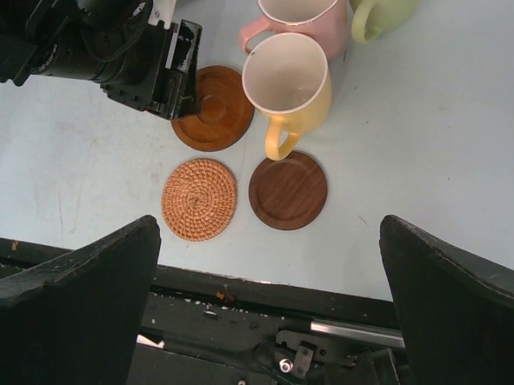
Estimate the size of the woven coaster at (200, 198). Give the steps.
True size ≈ 10.0 cm
Edge pixels: (199, 158), (199, 241)
Apparent size = 241 − 158 = 83 px
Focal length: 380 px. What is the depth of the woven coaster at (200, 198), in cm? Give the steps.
Distance = focal length × true size ÷ apparent size = 380 × 10.0 ÷ 83 = 45.8 cm
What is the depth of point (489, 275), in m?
0.084
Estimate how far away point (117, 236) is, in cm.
11.5
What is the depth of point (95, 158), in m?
0.505
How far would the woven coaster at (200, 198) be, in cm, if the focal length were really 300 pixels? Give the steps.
Distance = focal length × true size ÷ apparent size = 300 × 10.0 ÷ 83 = 36.1 cm
